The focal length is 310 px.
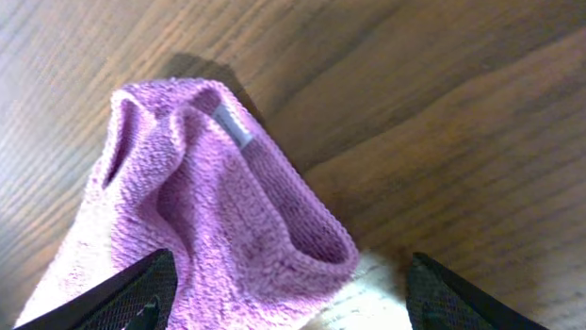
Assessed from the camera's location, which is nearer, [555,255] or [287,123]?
[555,255]

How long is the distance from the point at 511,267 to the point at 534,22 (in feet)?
0.217

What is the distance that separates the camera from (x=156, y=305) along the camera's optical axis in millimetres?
83

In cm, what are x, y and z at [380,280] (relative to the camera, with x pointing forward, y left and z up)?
(10.2, -2.9, -3.8)

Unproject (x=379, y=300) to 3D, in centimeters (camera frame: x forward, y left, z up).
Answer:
(10.2, -2.9, -4.5)

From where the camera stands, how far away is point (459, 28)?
3.44 inches

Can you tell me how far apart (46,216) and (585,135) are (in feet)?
0.850

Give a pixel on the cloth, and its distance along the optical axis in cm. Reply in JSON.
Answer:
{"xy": [226, 211], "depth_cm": 10.6}

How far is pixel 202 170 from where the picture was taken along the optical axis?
0.363 ft

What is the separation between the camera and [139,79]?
0.145m

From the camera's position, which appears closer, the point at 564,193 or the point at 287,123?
the point at 564,193

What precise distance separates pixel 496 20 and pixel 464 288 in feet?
0.234

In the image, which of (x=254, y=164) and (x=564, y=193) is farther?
(x=254, y=164)

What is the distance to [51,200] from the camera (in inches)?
7.33

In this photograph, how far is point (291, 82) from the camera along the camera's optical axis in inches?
4.37

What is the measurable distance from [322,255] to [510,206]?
0.056 metres

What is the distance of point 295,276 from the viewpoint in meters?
0.087

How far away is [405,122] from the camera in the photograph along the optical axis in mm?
95
